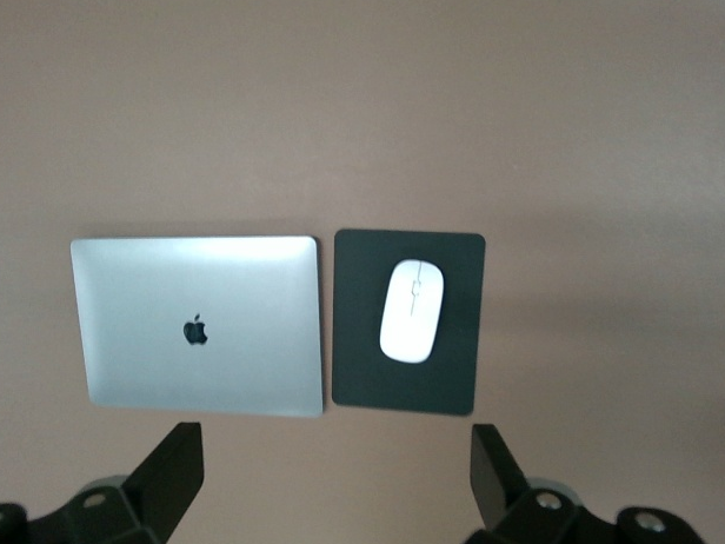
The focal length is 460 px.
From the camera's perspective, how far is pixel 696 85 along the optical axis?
43.7cm

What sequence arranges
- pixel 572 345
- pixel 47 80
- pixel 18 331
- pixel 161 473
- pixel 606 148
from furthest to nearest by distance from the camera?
1. pixel 18 331
2. pixel 47 80
3. pixel 572 345
4. pixel 606 148
5. pixel 161 473

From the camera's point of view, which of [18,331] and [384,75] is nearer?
[384,75]

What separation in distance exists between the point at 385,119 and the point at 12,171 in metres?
0.45

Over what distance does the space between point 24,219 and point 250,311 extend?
30.7 cm

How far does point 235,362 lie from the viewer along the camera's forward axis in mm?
540

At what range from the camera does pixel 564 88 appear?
1.486 feet

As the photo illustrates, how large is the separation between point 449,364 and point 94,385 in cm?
44.4

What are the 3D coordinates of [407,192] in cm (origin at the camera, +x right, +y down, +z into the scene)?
(4.8, -8.5, 48.9)

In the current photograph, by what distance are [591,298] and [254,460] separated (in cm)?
43.7

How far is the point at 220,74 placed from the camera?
0.50 m

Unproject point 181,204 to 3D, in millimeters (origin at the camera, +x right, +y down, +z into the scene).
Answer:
(-208, -78, 525)

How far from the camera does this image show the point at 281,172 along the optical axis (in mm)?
504

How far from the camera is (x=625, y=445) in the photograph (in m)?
0.50

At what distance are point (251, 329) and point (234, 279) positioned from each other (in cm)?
6.0

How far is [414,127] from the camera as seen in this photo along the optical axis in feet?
1.57

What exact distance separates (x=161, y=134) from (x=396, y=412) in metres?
0.42

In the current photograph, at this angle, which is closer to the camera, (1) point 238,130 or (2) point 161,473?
(2) point 161,473

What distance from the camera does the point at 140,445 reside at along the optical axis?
1.906 ft

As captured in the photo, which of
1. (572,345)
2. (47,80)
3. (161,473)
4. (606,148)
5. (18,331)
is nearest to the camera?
(161,473)

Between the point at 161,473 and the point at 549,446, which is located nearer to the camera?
the point at 161,473

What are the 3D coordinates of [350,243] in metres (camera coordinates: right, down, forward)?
(-0.014, -0.032, 0.505)

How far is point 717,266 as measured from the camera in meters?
0.46
